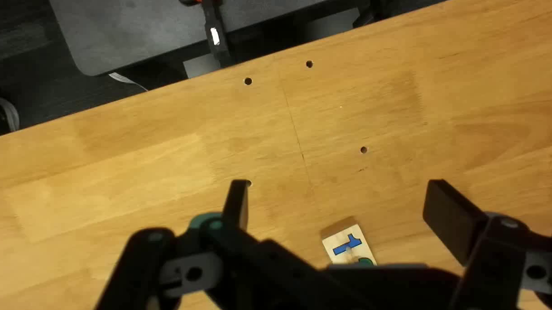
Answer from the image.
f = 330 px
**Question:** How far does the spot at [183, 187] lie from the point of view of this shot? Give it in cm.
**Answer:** approximately 44.2 cm

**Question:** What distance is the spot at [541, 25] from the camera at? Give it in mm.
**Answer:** approximately 412 mm

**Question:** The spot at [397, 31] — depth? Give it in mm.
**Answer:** approximately 414 mm

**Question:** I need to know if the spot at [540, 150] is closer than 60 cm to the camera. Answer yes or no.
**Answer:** yes

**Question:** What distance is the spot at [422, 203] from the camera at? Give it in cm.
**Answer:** approximately 44.1 cm

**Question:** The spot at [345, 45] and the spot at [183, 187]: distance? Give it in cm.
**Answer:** approximately 27.9 cm

